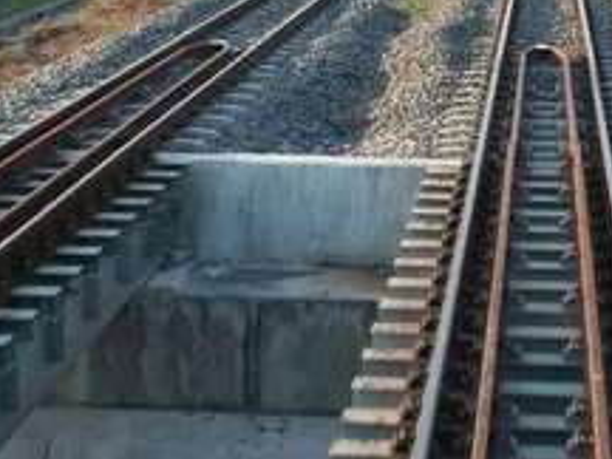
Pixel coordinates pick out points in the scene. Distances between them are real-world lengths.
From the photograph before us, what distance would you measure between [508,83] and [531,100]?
1.54 ft

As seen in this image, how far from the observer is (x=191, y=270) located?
9493 mm

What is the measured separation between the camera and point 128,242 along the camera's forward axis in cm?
874

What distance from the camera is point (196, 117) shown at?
36.8 ft

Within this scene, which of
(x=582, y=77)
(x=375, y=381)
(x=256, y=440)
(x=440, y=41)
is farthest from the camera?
(x=440, y=41)

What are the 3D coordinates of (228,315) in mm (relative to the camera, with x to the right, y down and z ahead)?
(-476, 528, 8940)

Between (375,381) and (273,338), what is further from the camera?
(273,338)

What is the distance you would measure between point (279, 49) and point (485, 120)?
439 centimetres

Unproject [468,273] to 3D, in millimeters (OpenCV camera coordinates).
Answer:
(870, 233, 7592)

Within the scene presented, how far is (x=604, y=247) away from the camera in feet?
26.2

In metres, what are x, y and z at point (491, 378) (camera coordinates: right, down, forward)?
(0.80, 0.64, 6.14)

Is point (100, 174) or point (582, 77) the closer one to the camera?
point (100, 174)

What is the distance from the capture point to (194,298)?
8.98m

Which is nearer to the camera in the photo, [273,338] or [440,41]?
[273,338]

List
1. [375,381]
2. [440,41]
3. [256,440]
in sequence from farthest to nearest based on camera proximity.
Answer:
[440,41], [256,440], [375,381]

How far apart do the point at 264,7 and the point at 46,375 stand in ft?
34.8

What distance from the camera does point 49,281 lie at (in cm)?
784

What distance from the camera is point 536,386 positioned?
6255 millimetres

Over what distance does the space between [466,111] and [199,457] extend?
4.10 meters

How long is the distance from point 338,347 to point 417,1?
10.2 metres

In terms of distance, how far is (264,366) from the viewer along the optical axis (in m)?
8.95

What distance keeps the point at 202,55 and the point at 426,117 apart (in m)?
3.46

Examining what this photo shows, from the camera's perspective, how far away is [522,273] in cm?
769
